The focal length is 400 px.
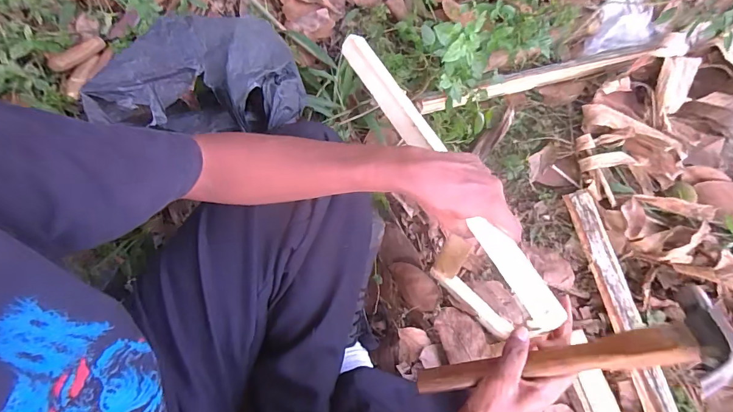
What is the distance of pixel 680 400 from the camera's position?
54.1 centimetres

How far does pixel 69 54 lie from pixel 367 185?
0.589 metres

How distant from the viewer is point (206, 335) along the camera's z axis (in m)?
0.473

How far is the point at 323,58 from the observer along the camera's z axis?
0.741 m

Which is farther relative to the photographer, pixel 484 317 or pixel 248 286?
pixel 484 317

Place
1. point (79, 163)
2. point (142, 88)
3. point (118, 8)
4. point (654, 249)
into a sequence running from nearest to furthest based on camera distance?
point (79, 163)
point (142, 88)
point (654, 249)
point (118, 8)

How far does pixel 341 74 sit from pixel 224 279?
1.292 feet

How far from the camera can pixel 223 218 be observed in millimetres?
462

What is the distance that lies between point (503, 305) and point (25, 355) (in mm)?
558

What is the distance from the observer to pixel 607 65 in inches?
27.70

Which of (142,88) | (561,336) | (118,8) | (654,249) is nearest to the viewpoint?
(561,336)

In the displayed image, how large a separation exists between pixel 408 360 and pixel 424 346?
0.031 m

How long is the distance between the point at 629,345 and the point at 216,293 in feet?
1.391

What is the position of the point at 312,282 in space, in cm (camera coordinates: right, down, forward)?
(-6.6, 9.5, 50.8)

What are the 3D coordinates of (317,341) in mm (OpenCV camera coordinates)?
(-59, 164, 496)

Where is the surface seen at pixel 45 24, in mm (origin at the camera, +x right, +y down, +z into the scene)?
(-522, -296, 675)

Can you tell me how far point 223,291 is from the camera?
0.476 m

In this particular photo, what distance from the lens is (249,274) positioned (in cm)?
47.7

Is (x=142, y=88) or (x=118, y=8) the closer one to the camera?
(x=142, y=88)

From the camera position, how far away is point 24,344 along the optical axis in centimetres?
29.5

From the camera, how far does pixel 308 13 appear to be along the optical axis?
0.735 metres

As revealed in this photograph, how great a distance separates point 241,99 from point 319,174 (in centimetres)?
20.0

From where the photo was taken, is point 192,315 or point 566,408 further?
point 566,408
